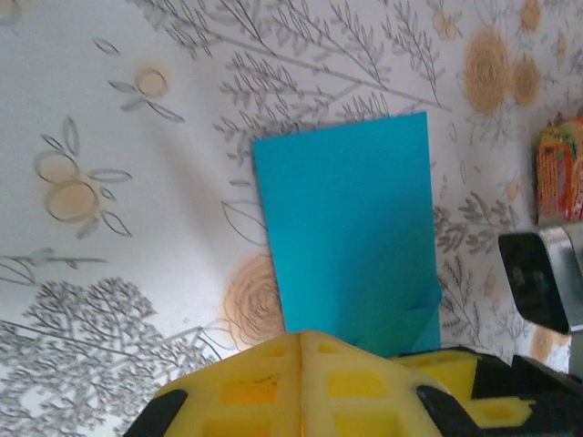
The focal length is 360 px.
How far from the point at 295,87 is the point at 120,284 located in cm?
9.3

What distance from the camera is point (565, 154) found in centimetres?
21.8

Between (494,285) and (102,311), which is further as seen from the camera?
(494,285)

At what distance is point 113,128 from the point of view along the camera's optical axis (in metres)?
0.10

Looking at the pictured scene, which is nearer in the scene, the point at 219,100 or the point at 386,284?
the point at 219,100

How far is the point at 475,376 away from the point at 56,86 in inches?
7.65

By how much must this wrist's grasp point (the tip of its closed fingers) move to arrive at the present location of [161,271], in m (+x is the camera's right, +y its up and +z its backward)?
(-0.046, 0.017, -0.024)

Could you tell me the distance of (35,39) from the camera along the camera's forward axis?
93 millimetres

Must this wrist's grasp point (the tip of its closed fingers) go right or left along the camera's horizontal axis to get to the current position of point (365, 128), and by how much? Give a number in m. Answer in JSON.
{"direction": "right", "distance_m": 0.029}

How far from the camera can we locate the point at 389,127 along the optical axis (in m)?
0.16

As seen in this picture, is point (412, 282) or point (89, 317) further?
point (412, 282)

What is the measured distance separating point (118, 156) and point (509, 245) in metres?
0.17

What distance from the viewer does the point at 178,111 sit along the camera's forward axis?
0.11 meters

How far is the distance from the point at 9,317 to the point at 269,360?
0.08 m

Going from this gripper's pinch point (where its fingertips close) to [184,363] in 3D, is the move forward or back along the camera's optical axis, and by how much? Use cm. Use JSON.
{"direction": "forward", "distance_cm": 3.3}

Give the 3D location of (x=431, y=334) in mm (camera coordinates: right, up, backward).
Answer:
(78, -66, -201)

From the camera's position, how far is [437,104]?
0.588ft

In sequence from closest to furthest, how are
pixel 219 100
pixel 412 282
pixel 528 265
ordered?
1. pixel 219 100
2. pixel 528 265
3. pixel 412 282

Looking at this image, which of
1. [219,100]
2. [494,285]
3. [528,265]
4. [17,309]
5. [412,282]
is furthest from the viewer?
[494,285]

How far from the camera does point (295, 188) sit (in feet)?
0.46

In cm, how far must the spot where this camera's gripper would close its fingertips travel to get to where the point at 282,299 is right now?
5.2

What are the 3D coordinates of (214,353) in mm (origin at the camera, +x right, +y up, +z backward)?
(-30, -50, -132)

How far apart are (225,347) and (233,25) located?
11.5 centimetres

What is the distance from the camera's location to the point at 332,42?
141mm

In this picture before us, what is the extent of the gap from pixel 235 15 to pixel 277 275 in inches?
3.75

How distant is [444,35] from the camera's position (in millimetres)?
175

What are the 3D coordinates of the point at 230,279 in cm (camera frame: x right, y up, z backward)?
(-2.4, -2.3, -13.2)
